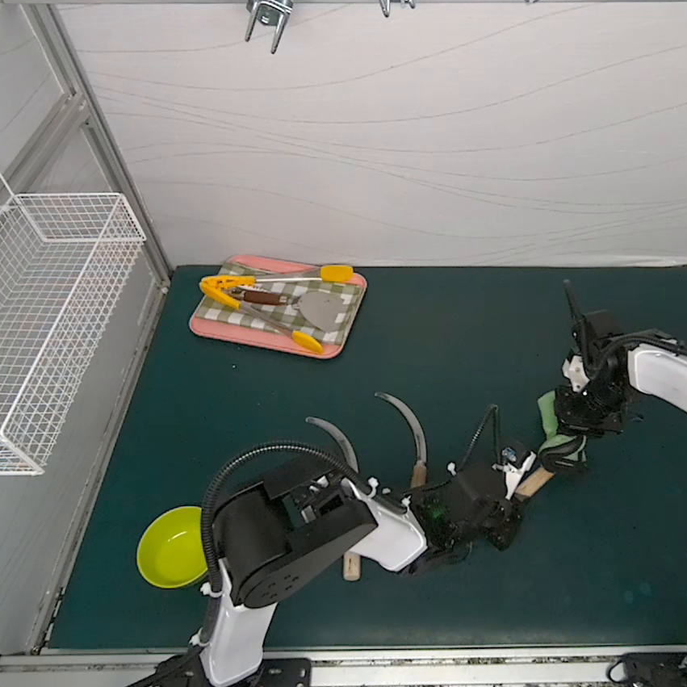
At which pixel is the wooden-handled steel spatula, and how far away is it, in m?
(324, 311), 1.152 m
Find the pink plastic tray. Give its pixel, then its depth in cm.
(306, 307), 114.5 cm
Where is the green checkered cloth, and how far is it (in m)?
(266, 296), 1.171 m
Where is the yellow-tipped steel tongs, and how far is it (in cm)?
(340, 274), 121.1 cm
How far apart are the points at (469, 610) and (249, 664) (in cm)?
31.4
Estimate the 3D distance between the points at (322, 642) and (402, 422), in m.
0.348
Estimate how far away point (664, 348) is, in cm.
68.5
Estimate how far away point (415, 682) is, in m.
0.761
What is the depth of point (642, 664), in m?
0.763
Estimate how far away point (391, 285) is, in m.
1.204
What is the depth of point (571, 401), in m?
0.893
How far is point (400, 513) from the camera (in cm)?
65.1
